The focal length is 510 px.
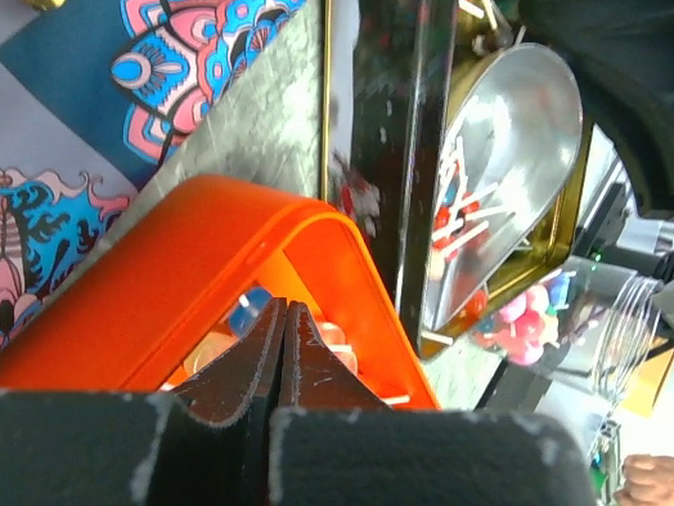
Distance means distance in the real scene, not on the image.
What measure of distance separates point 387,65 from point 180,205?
0.278ft

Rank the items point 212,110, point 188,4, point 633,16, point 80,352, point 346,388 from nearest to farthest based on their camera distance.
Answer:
point 346,388
point 80,352
point 188,4
point 212,110
point 633,16

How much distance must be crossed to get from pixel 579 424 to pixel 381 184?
68.3 cm

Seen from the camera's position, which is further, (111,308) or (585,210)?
(585,210)

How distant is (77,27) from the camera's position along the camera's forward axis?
0.427 feet

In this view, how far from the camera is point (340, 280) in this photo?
177 millimetres

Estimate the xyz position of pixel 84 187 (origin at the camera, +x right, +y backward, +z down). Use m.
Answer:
(-0.069, -0.134, -0.018)

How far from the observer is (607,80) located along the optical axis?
0.236 m

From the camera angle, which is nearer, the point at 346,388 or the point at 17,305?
the point at 346,388

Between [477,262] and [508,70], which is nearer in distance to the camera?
[508,70]

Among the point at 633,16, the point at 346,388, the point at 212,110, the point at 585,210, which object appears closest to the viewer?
the point at 346,388

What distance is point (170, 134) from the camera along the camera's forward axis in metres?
0.144

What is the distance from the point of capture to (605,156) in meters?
0.503

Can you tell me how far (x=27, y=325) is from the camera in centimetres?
14.0

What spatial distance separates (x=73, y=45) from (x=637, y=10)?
0.778ft

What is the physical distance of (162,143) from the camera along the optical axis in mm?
143

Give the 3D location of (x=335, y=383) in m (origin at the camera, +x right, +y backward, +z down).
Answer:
(0.000, -0.086, 0.022)

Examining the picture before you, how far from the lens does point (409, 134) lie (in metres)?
0.173

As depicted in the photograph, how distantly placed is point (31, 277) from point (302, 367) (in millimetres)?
83

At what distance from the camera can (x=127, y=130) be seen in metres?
0.139

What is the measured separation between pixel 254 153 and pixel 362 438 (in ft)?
0.549

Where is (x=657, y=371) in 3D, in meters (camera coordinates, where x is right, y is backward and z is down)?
(0.519, -0.837, 0.192)

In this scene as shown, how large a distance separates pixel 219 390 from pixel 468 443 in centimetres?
5.5
